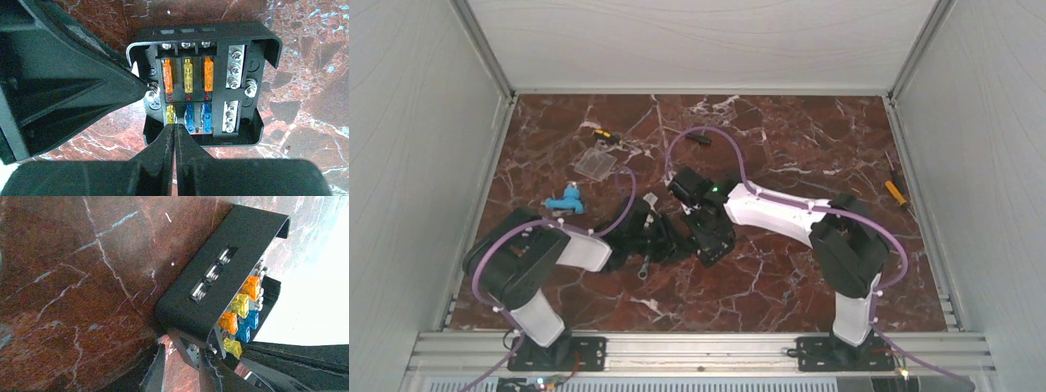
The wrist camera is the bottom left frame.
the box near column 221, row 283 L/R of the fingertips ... right
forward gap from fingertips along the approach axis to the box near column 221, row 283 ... 1.0 cm
